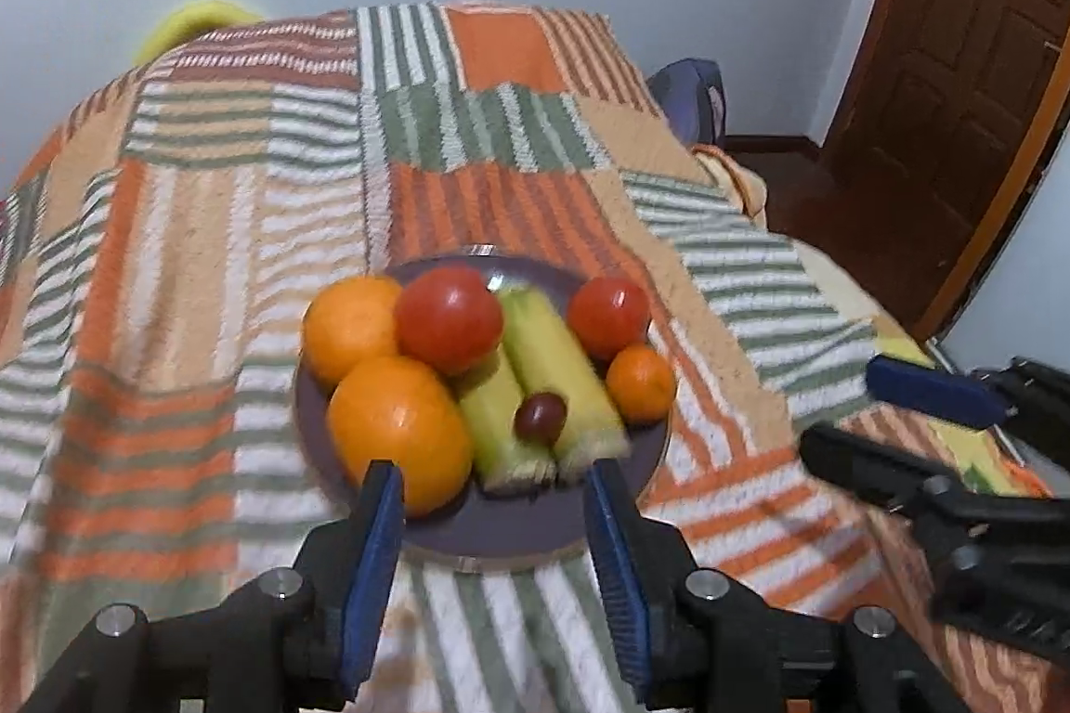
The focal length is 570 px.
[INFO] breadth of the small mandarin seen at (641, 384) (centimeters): 3.4
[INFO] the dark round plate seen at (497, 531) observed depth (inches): 9.5
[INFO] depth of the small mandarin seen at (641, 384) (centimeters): 26.7
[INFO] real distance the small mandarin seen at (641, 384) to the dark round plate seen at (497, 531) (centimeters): 9.7
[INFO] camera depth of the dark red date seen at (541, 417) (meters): 0.243
